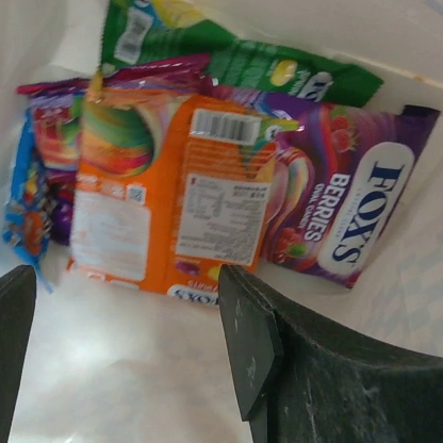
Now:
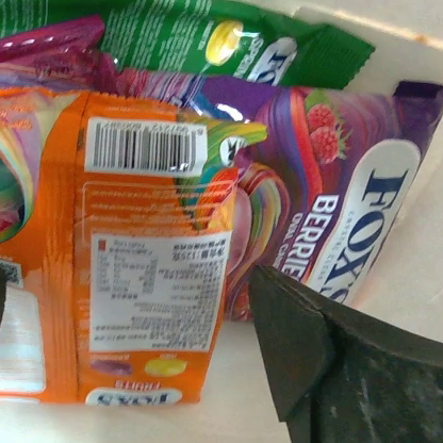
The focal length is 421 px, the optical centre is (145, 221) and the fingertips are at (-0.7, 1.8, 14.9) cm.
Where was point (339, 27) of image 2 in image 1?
[361, 67]
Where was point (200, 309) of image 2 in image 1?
[247, 233]
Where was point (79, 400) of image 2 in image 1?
[163, 292]
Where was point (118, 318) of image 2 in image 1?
[196, 232]
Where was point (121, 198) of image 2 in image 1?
[208, 153]
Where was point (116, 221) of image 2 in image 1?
[203, 167]
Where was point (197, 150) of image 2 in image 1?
[253, 131]
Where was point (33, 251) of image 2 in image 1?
[154, 181]
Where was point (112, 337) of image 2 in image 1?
[190, 245]
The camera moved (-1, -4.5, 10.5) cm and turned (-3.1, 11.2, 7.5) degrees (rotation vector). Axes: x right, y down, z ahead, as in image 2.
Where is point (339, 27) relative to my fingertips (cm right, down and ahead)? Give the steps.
In image 1: (361, 67)
Lens distortion: small
Corrected for the turn = (361, 67) rotated by (3.1, -11.2, -7.5) degrees = (248, 32)
Disparity in x = 248 − 339 = -91 px
Pixels from centre = 248 − 145 = 103 px
Depth = (focal length × move right − pixels from centre × move ahead) / disparity = (421 × (-1) − 103 × 10.5) / (-91) = (-421 − 1081.5) / (-91) = -1502.5 / (-91) = 16.5 cm
Right of the camera = (x − centre x) × depth / focal length = (339 − 145) × 16.5 / 421 = 7.6 cm
Down from the camera = (y − centre y) × depth / focal length = (27 − 221) × 16.5 / 421 = -7.6 cm
Offset = (right, down, depth) − fingertips = (7.6, -7.6, 16.5) − (-0.7, 1.8, 14.9) = (8.3, -9.4, 1.6) cm
Between the fingers? no
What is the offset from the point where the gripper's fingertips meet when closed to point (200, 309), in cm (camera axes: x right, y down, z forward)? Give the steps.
In image 1: (247, 233)
Lens distortion: small
Corrected for the turn = (247, 233) rotated by (3.1, -11.2, -7.5) degrees = (162, 202)
Disparity in y = 202 − 309 = -107 px
Pixels from centre = 202 − 221 = -19 px
Depth = (focal length × move down − pixels from centre × move ahead) / disparity = (421 × (-4.5) − (-19) × 10.5) / (-107) = (-1894.5 − (-199.5)) / (-107) = -1695 / (-107) = 15.8 cm
Right of the camera = (x − centre x) × depth / focal length = (200 − 145) × 15.8 / 421 = 2.1 cm
Down from the camera = (y − centre y) × depth / focal length = (309 − 221) × 15.8 / 421 = 3.3 cm
Offset = (right, down, depth) − fingertips = (2.1, 3.3, 15.8) − (-0.7, 1.8, 14.9) = (2.8, 1.5, 0.9) cm
Between the fingers? maybe
